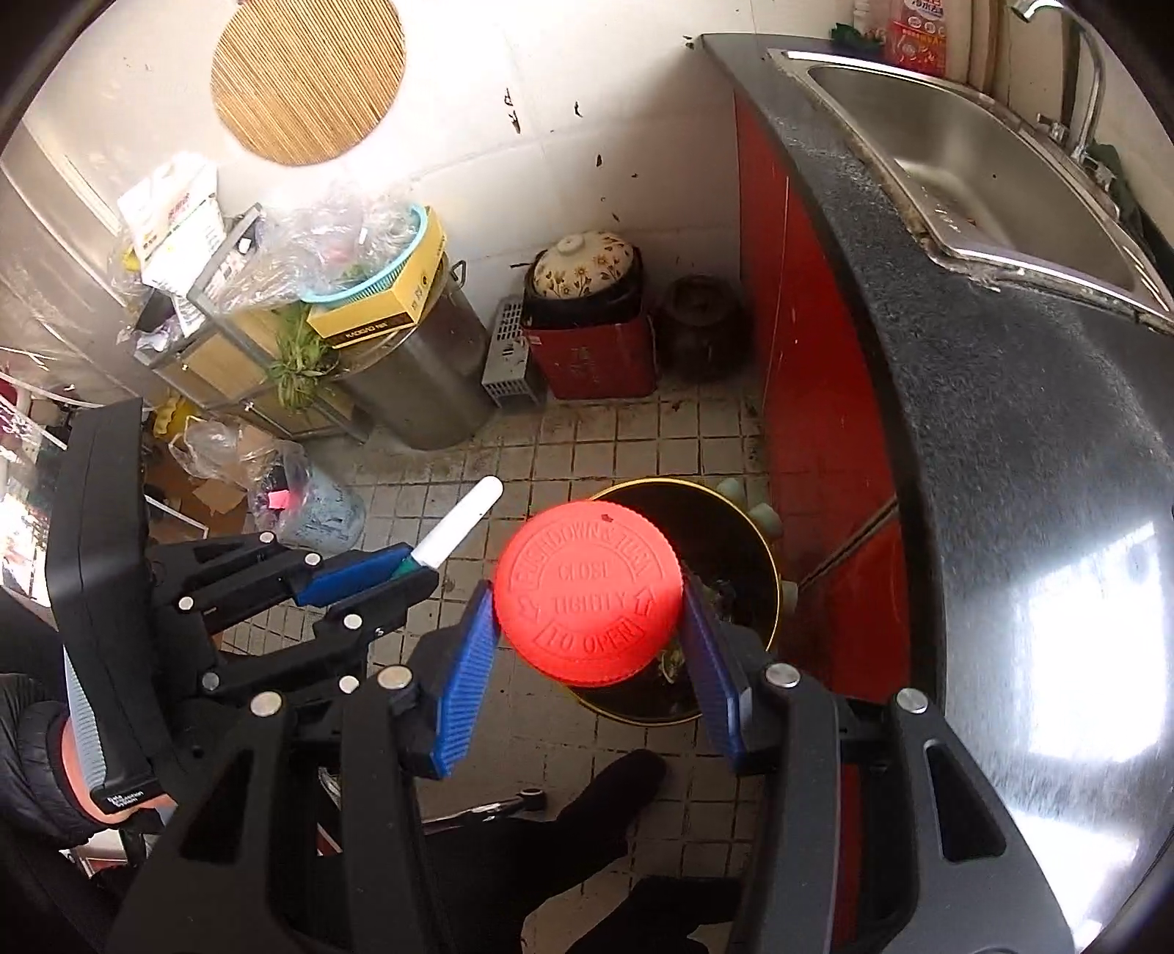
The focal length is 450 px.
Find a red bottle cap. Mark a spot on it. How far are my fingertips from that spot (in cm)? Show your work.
Where the fingertips would meet: pixel (594, 606), depth ≈ 12.9 cm
Red bottle cap: pixel (588, 588), depth ≈ 11.3 cm
Ahead = object depth - fingertip depth = 11.3 - 12.9 = -1.6 cm
Right of the fingertips ≈ -0.2 cm
Down from the fingertips ≈ -1.0 cm
Distance = √(ahead² + right² + down²) = √((-1.6)² + (-0.2)² + (-1.0)²) = 1.9 cm
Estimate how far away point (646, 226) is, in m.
0.913
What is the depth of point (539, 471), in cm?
109.4
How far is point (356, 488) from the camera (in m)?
1.226
